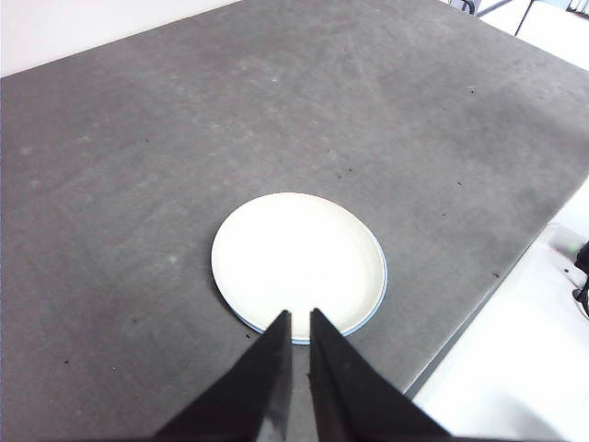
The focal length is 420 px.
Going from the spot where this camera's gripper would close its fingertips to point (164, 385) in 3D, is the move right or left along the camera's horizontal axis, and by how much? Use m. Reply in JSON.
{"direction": "left", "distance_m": 0.137}

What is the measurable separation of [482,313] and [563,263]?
151 mm

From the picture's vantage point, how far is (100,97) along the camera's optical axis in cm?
68.7

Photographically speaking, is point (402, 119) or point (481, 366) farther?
point (402, 119)

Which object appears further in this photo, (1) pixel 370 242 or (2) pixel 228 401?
(1) pixel 370 242

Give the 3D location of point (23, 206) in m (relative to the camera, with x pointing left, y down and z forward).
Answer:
(0.355, -0.019, 0.536)

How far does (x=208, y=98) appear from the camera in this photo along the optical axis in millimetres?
712

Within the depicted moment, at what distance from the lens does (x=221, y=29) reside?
2.810ft

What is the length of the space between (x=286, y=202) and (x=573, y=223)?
41.4 centimetres

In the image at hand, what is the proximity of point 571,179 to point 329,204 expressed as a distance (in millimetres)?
404

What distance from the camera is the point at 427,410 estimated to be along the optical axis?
425mm

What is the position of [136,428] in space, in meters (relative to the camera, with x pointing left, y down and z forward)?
(0.153, 0.192, 0.389)

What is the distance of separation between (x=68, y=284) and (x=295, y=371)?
0.273 meters

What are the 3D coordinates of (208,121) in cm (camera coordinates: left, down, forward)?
(15.0, -16.2, 67.3)

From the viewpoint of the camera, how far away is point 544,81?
83.7 cm

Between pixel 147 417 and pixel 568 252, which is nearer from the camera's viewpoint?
pixel 147 417

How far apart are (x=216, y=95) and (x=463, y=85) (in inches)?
18.29

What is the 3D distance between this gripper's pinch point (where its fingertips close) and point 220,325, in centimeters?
35.9

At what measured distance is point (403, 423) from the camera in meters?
0.069

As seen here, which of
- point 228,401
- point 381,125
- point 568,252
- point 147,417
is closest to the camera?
point 228,401

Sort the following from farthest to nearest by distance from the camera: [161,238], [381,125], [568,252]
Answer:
[381,125], [568,252], [161,238]

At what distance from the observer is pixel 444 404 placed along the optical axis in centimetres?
42.9

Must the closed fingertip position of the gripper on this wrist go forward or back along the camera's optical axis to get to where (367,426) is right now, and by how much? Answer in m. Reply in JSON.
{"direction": "back", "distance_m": 0.054}

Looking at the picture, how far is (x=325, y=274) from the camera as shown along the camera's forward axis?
0.503m

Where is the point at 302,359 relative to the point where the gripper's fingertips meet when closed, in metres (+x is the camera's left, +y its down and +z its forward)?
(0.000, 0.117, 0.322)

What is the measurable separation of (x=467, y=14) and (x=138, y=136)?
2.689 ft

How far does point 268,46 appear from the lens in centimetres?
83.1
